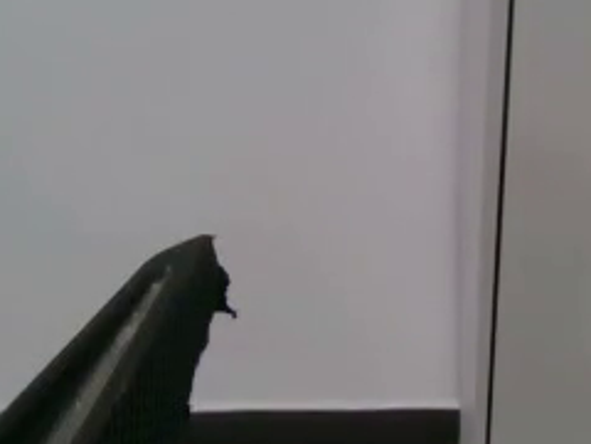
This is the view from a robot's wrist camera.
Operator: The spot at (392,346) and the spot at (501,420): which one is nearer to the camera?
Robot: spot at (501,420)
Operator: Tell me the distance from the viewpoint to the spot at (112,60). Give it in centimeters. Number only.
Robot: 66.0
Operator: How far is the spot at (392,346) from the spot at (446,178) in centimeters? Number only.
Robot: 19.5
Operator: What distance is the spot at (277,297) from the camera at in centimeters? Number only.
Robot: 76.1
